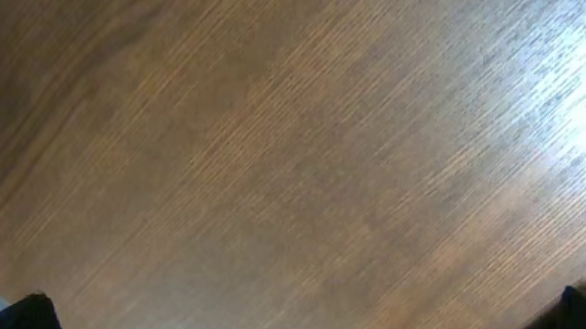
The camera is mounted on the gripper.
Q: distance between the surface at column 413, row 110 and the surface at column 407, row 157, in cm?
2.8 centimeters
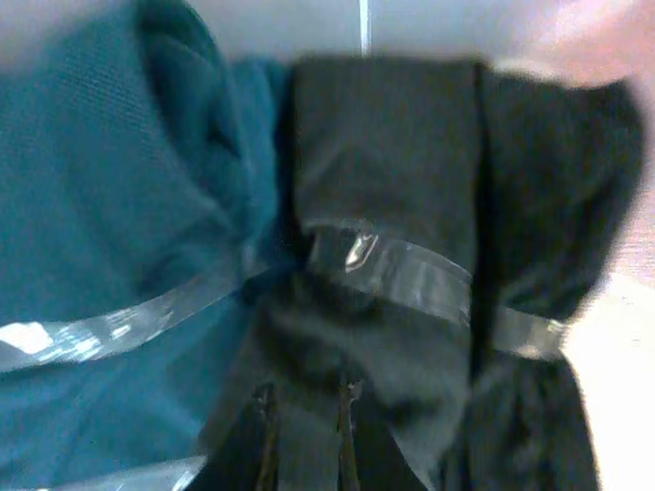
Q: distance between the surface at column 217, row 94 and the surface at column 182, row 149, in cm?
1.7 centimeters
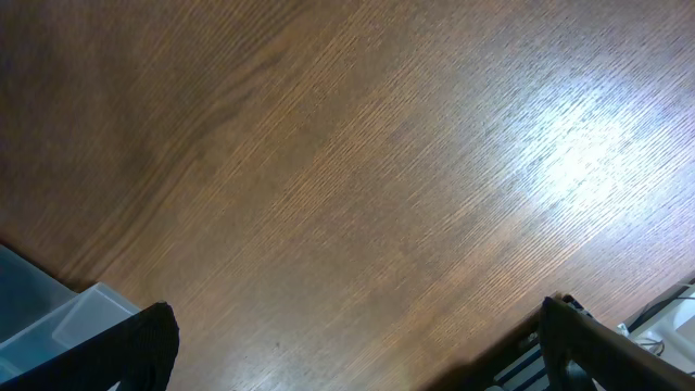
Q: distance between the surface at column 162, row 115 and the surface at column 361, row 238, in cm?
18.6 centimeters
